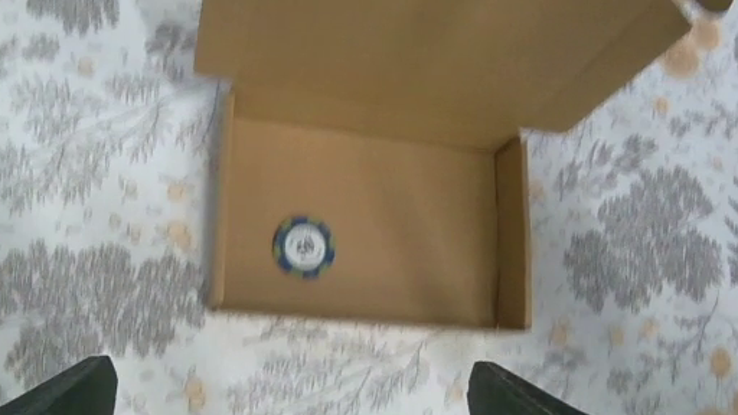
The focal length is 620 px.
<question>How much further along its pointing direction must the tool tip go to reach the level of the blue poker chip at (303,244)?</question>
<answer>approx. 20 centimeters</answer>
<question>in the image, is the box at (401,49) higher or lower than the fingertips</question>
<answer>higher</answer>
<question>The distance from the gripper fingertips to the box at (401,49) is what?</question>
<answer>approx. 25 centimeters</answer>
